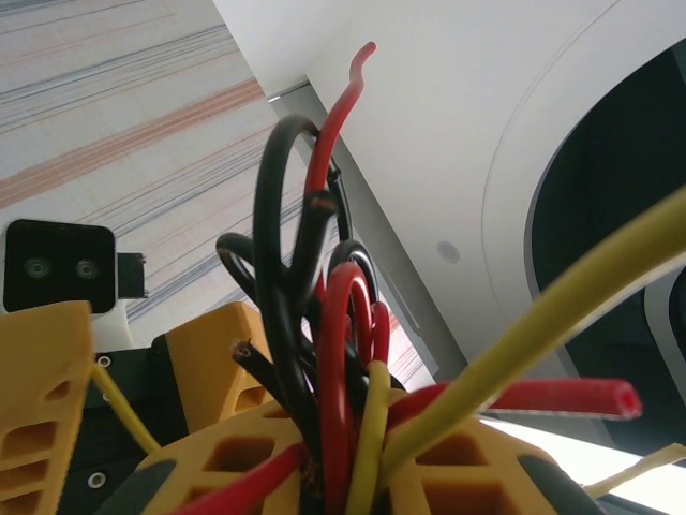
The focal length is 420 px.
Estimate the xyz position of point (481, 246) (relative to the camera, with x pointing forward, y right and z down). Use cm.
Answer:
(204.9, 70.2, -4.2)

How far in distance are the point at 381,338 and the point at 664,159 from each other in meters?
1.983

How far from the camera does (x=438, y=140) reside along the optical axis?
1840 mm

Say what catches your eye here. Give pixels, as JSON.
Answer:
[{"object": "cables", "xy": [323, 355]}]

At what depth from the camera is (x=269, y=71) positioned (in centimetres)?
190.2

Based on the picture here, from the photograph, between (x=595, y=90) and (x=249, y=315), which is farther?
(x=595, y=90)

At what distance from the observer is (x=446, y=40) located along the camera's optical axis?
4.972 ft

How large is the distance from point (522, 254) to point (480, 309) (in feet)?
1.915

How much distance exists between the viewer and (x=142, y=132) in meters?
0.656

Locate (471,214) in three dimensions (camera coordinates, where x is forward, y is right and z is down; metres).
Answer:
(1.971, 0.625, -0.192)

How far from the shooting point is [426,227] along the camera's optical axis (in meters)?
2.291

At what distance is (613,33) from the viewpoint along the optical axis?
1137mm

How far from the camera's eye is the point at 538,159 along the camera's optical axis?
153.7 cm

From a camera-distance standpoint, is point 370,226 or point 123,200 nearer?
point 123,200

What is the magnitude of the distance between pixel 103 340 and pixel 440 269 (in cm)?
234.6

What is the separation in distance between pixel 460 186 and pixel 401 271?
798 mm

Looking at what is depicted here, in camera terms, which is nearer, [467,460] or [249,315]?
[467,460]

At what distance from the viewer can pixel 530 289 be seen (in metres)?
1.987
